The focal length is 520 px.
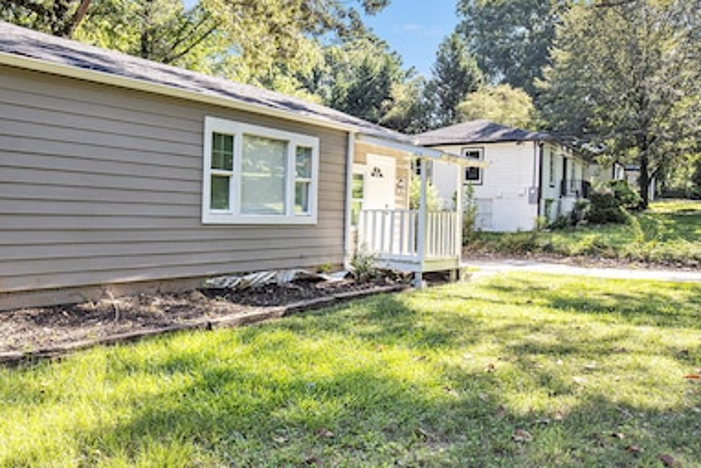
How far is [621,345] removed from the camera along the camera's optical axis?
5.59m

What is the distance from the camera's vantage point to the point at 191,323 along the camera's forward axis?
518 cm

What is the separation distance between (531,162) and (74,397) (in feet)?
56.2

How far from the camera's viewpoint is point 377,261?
9.49m

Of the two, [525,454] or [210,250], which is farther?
[210,250]

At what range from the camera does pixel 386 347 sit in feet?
16.2

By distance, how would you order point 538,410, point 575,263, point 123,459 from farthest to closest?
point 575,263 > point 538,410 > point 123,459

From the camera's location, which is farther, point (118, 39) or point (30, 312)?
point (118, 39)

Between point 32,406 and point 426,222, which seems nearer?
point 32,406

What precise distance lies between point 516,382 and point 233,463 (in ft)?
7.85

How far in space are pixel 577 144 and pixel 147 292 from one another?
18.6 m

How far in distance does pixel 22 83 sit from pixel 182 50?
12.7 metres

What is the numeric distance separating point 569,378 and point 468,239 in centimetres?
1257

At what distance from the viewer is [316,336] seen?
5.18 m

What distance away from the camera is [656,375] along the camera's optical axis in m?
4.67

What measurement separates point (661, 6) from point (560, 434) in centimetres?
1132

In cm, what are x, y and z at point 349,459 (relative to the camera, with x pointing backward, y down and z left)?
(-277, 116, 3)

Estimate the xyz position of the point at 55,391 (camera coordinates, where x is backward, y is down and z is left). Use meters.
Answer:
(-3.23, 1.05, 1.96)

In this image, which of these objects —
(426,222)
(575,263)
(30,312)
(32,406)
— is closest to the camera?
(32,406)

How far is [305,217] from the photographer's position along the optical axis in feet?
28.8

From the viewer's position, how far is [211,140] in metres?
7.20

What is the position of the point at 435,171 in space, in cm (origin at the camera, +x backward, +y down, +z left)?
(-1919, -226, -287)

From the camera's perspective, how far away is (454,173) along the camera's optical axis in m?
19.0
